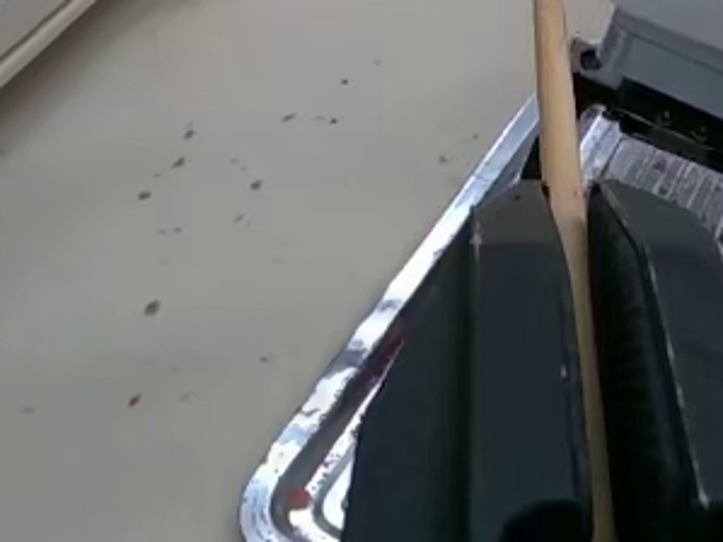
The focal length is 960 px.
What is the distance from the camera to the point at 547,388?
2.56 inches

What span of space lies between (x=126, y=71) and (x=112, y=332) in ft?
0.404

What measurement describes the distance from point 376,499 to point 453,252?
0.076 ft

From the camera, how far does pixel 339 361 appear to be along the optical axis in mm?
281

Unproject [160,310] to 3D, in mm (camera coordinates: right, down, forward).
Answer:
(-59, 11, 299)

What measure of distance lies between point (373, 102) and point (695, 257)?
28.7 cm

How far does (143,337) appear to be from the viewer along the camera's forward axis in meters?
0.293

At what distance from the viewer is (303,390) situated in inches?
10.99

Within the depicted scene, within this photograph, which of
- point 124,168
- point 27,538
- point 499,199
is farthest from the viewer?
point 124,168

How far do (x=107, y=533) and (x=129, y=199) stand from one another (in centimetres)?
11.7

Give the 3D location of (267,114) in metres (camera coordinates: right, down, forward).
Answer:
(-0.034, -0.057, 0.353)

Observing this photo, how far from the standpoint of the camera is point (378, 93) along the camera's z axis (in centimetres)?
35.8

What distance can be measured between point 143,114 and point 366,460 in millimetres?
309

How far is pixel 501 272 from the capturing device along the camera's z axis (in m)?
0.074

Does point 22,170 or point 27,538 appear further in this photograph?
point 22,170

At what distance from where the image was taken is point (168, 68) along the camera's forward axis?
37.2cm

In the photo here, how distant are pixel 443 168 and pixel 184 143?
0.303ft

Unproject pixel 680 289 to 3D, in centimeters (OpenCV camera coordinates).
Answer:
(2.4, 0.1, 7.1)

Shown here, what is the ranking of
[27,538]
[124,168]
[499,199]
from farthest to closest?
[124,168]
[27,538]
[499,199]

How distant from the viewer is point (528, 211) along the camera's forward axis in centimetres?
8.3

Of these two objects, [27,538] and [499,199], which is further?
[27,538]

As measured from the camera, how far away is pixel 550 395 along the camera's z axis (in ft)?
0.212
